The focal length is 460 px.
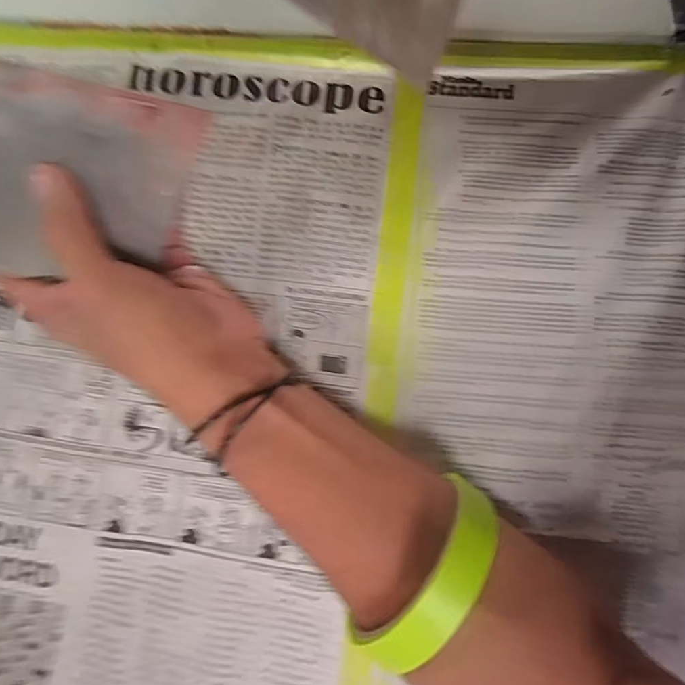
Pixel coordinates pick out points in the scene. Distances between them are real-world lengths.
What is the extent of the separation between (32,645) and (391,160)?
1.186ft

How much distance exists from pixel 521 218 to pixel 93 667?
0.365 m

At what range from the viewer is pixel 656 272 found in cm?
27.4

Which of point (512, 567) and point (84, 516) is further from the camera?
point (84, 516)

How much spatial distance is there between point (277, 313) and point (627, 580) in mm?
247

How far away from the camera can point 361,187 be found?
277 mm

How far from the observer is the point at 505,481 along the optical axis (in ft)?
0.901

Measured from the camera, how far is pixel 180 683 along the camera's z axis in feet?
0.915

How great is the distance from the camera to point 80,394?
0.920ft

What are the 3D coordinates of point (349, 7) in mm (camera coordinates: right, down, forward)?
(3, -165, 213)

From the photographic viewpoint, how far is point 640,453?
0.901ft

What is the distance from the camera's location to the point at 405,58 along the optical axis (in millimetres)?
219

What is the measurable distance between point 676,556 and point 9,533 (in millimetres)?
386

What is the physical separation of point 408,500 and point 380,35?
0.743ft

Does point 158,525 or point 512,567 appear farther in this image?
point 158,525

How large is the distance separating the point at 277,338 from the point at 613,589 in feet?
0.768

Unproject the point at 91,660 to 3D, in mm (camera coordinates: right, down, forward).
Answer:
(-147, 185, 281)

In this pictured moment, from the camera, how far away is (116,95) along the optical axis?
0.670 ft

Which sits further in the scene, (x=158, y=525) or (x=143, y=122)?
(x=158, y=525)

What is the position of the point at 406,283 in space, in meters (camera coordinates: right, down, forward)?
(0.038, -0.037, 0.278)

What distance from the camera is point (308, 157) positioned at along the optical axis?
27.6 centimetres
